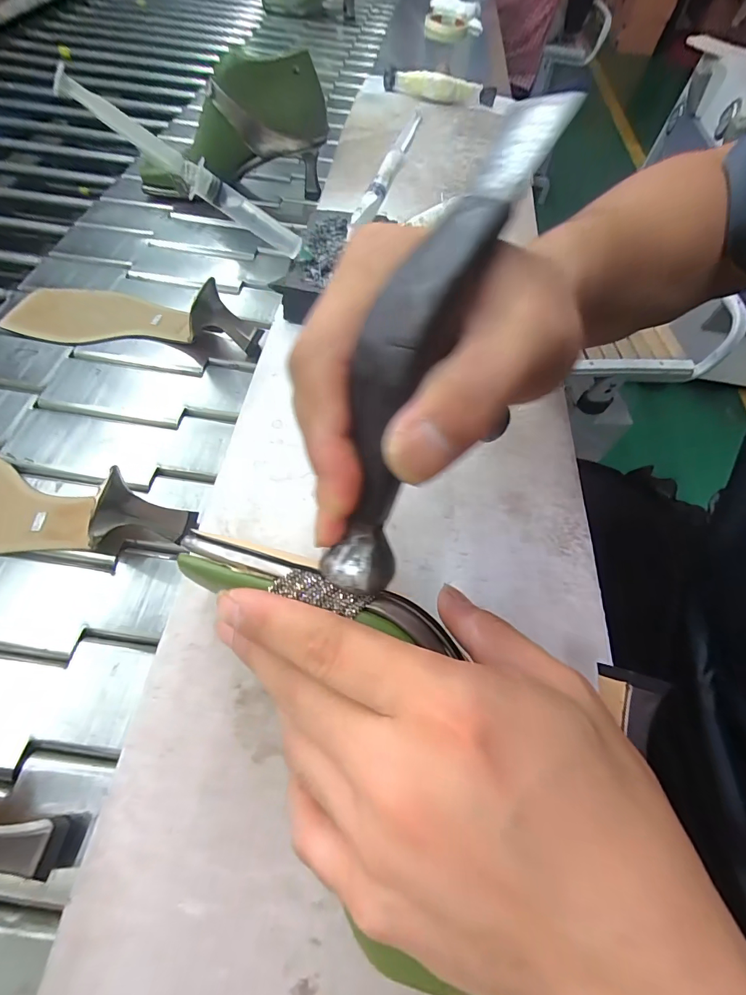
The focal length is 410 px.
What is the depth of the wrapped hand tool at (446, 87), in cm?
61.1
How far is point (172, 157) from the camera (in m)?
0.270
